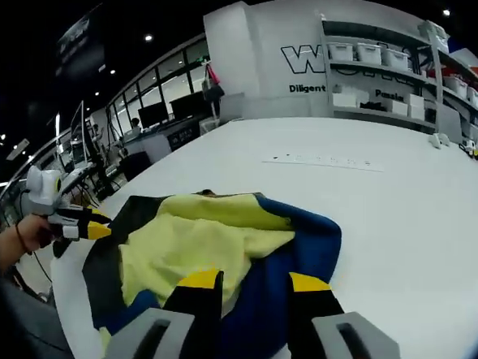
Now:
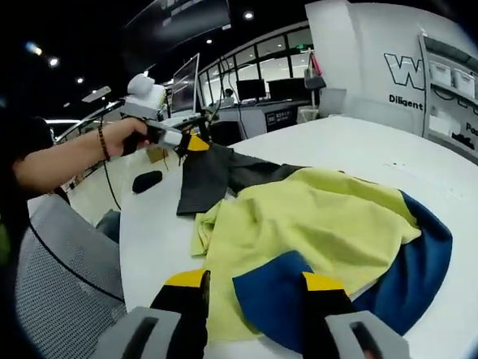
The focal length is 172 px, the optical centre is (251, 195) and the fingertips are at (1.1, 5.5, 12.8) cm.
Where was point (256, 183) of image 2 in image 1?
[137, 227]
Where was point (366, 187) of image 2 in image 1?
[216, 203]
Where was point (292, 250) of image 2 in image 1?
[144, 289]
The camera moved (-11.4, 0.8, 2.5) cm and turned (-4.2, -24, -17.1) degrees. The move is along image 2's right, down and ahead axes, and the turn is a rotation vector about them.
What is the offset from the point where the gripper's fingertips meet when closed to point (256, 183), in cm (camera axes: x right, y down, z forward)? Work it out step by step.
In image 1: (137, 227)
Lens distortion: too large to triangulate
Depth ≈ 32.1 cm
Right of the camera = (x - centre x) * depth / focal length = (256 - 251) * 32.1 / 172 = 0.9 cm
Down from the camera = (y - centre y) * depth / focal length = (183 - 195) * 32.1 / 172 = -2.2 cm
From the fingertips = (right, down, depth) - fingertips = (0.9, -2.2, 32.1) - (1.1, 5.5, 12.8) = (-0.2, -7.7, 19.3) cm
Would closing now pinch that exact spot? no
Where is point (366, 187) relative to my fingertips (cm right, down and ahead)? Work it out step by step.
In image 1: (216, 203)
Lens distortion: too large to triangulate
Depth ≈ 21.0 cm
Right of the camera ≈ 16.7 cm
Down from the camera ≈ -1.2 cm
From the fingertips = (right, down, depth) - fingertips = (16.7, -1.2, 21.0) - (1.1, 5.5, 12.8) = (15.6, -6.7, 8.2) cm
Would closing now pinch that exact spot? no
